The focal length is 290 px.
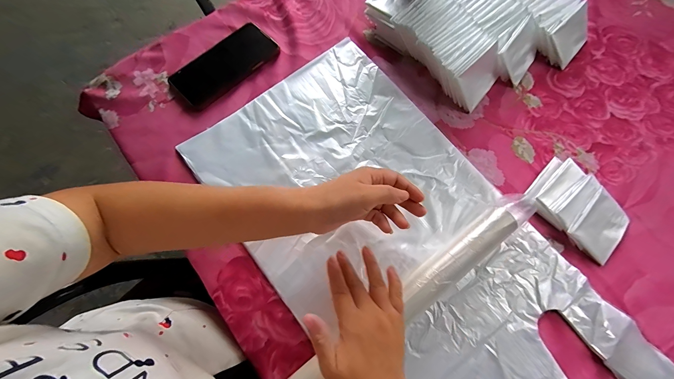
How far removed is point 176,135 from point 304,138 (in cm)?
18.0

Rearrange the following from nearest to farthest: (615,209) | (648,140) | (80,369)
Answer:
(80,369)
(615,209)
(648,140)

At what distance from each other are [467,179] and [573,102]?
21.9 cm

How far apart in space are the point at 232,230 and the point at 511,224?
31.5 cm

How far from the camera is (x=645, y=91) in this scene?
44.1 cm

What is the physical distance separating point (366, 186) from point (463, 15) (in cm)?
33.4

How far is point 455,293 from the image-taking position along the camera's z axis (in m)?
0.35

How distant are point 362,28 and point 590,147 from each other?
38.5cm

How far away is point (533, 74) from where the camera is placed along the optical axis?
0.44 m

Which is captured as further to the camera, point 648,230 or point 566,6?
point 566,6

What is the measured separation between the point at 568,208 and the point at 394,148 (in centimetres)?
23.6

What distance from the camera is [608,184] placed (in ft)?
1.31

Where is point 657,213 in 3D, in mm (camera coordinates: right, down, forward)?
(433, 32, 387)

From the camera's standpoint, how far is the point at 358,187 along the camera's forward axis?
10.52 inches

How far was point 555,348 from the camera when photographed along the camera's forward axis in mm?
339

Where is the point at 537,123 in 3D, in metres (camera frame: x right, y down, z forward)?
(0.296, -0.097, 0.423)

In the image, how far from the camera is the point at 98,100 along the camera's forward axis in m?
0.43

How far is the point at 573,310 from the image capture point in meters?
0.35

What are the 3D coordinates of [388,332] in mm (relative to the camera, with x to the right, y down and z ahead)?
(49, 136, 272)

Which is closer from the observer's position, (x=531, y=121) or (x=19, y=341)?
(x=19, y=341)

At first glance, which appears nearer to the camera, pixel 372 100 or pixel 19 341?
pixel 19 341

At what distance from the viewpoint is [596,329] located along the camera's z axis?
338 mm

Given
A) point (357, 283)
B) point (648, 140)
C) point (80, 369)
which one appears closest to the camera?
point (80, 369)
